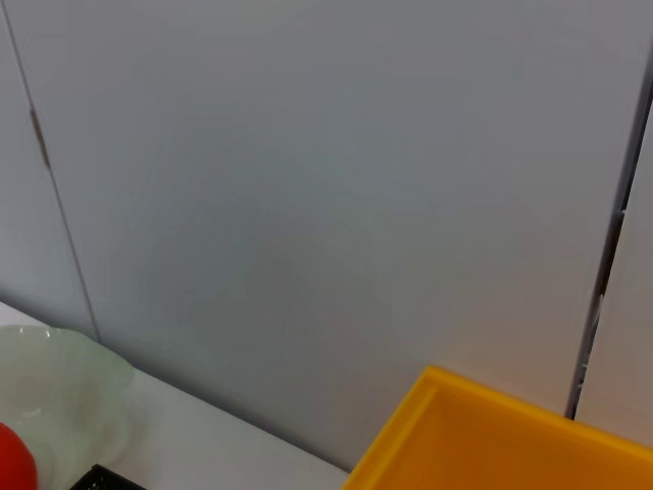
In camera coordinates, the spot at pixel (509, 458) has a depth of 34.4cm.
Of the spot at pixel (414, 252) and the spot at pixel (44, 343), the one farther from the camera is the spot at pixel (44, 343).
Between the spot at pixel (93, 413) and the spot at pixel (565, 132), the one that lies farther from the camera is the spot at pixel (93, 413).
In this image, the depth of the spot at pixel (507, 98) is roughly 27.1cm.
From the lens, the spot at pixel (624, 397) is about 30.8cm away.
